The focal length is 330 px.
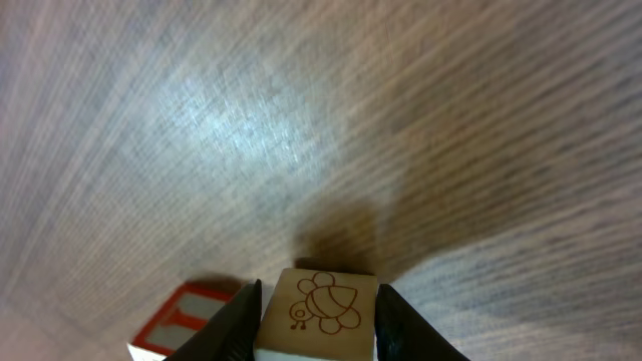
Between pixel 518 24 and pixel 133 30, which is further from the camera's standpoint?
pixel 133 30

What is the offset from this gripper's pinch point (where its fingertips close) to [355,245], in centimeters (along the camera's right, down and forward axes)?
(1.2, -1.5, 0.4)

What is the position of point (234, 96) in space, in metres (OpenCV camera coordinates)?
(-0.022, -0.022, 0.087)

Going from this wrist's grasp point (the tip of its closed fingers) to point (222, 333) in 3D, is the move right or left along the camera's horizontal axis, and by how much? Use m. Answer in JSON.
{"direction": "left", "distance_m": 0.019}

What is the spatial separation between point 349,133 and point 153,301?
12.4 cm

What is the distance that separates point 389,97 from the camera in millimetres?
76

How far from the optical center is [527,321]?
0.308 ft

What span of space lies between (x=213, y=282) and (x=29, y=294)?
0.136 metres

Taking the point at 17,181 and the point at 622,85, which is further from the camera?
the point at 17,181

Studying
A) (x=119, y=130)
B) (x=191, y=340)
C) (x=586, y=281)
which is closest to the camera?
(x=191, y=340)

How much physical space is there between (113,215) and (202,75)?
0.246ft

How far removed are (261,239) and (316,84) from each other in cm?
5.5

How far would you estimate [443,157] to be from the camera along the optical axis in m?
0.079

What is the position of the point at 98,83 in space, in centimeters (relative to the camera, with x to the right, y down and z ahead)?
(-6.7, -2.9, 9.9)

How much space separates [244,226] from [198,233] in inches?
0.82

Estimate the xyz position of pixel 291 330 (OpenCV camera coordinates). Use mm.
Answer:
(-7, 39, 84)

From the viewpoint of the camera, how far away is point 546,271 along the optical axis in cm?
8.5

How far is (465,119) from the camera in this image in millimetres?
73

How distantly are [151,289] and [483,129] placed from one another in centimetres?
14.3

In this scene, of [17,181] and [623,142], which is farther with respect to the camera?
[17,181]

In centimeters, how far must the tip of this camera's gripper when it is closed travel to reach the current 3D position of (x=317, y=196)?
3.0

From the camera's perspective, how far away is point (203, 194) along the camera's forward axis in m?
0.107

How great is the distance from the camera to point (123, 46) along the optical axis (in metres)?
0.090

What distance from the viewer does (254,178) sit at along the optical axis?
98 mm

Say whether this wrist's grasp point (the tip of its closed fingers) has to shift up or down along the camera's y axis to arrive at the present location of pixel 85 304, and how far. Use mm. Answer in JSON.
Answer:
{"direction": "down", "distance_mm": 30}

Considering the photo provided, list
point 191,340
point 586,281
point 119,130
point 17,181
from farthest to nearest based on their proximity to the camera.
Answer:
point 17,181 → point 119,130 → point 586,281 → point 191,340

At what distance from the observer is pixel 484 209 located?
0.082 meters
